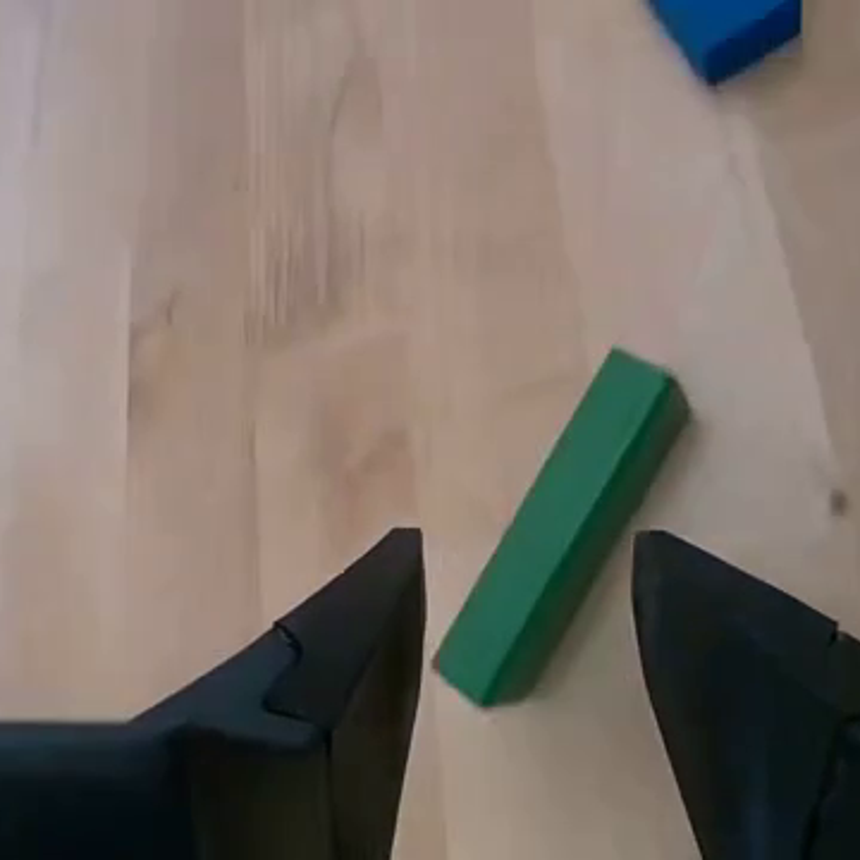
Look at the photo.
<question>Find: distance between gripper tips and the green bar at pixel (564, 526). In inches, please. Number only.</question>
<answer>1.6</answer>
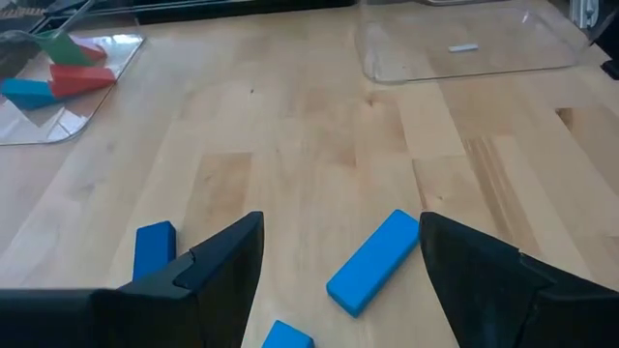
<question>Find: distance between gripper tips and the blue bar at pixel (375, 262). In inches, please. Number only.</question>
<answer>4.0</answer>
